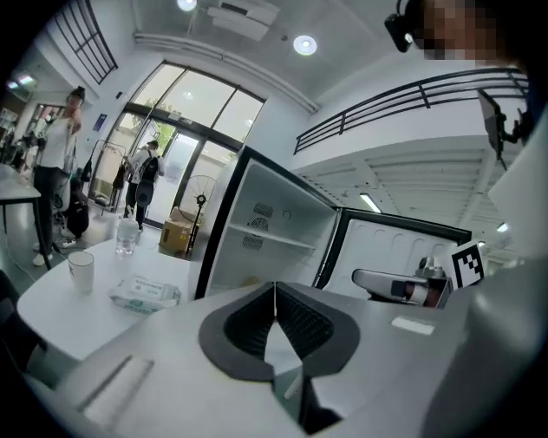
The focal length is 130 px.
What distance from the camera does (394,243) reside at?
0.977 ft

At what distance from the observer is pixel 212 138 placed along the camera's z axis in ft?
8.803

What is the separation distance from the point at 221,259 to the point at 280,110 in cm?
400.8

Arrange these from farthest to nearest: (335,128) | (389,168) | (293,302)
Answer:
(335,128)
(389,168)
(293,302)

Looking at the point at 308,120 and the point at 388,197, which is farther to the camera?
the point at 308,120

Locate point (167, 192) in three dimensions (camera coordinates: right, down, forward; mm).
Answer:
(-2430, -600, 2498)

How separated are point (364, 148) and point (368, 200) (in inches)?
63.54

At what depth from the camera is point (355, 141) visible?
5.271ft

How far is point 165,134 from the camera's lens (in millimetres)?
2241

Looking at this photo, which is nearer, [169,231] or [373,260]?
[373,260]

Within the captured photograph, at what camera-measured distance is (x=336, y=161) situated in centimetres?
196.5

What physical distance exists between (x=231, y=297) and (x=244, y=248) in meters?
0.463

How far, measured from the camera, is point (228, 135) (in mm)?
2832

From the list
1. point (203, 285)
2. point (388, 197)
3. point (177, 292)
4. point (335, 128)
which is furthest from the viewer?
point (388, 197)

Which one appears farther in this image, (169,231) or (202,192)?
(202,192)

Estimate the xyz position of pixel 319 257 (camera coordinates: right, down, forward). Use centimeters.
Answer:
(17.2, 14.4, 46.9)

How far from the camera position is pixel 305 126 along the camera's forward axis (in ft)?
10.858

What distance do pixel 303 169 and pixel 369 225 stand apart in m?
2.555

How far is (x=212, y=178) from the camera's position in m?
2.823

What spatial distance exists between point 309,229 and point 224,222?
383 millimetres

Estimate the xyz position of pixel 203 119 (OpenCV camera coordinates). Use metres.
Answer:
(-1.709, -2.422, 2.502)

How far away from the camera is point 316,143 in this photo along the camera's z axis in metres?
2.487

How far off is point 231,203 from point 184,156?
333.4 cm
